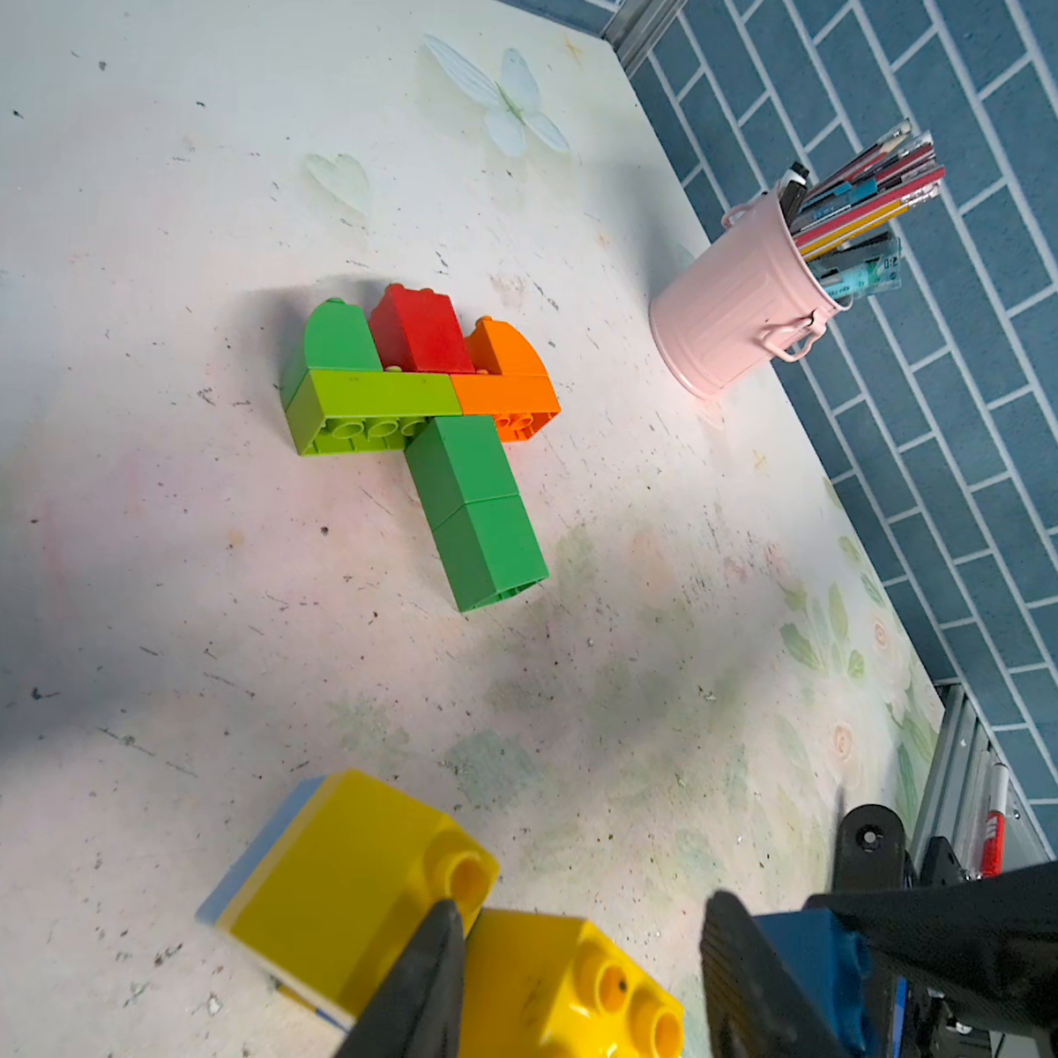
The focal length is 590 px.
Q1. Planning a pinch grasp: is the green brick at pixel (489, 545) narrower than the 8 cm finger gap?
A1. Yep.

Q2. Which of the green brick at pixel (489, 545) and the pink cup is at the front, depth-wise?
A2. Looks like the green brick.

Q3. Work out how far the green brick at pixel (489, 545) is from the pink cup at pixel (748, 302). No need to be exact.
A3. It's about 27 cm.

